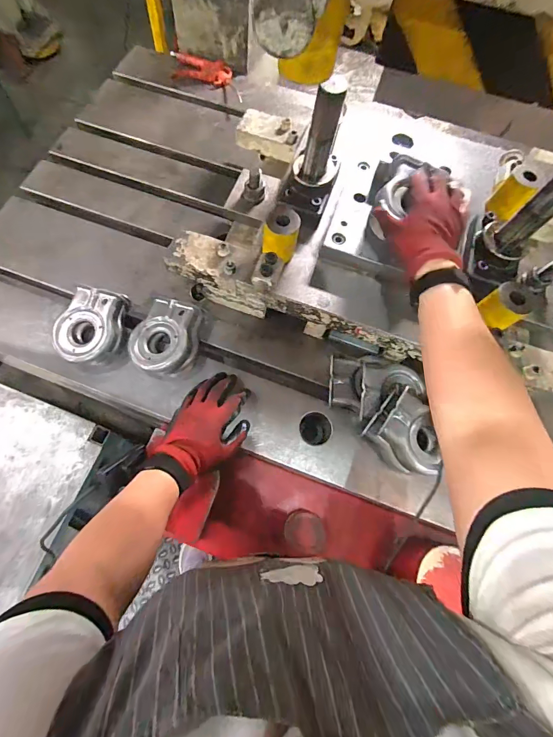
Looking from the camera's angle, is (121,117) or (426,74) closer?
(426,74)

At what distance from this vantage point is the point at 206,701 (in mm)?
175

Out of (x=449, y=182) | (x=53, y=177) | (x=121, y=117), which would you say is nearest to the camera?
(x=449, y=182)

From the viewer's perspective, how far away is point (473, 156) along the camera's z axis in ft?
2.53

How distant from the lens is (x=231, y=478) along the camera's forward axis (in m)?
0.60

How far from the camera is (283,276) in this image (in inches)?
21.46

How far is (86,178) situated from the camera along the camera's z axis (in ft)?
2.26

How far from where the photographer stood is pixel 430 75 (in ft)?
0.97

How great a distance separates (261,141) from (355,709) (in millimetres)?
773

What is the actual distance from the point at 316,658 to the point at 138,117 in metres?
0.97

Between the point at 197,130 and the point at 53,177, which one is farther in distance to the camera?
the point at 197,130

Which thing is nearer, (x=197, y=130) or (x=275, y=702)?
(x=275, y=702)

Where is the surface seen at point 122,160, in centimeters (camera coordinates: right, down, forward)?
(-32.3, -44.0, 71.1)

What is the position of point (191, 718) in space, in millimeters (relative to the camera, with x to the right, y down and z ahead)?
(-38, 151, 169)

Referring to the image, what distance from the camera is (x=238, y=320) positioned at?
0.63m

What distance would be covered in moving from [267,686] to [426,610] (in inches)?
4.71

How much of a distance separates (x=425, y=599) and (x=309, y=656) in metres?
0.09

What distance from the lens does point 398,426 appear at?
54.9 centimetres

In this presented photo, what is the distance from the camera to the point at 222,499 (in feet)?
1.93

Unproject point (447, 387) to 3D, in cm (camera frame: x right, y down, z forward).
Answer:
(16.8, 1.6, 37.4)

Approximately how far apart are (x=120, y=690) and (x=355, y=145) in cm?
95.6

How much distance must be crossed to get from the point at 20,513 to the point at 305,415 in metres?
0.72

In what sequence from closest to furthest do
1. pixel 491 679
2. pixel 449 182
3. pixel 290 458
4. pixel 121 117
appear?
1. pixel 491 679
2. pixel 449 182
3. pixel 290 458
4. pixel 121 117
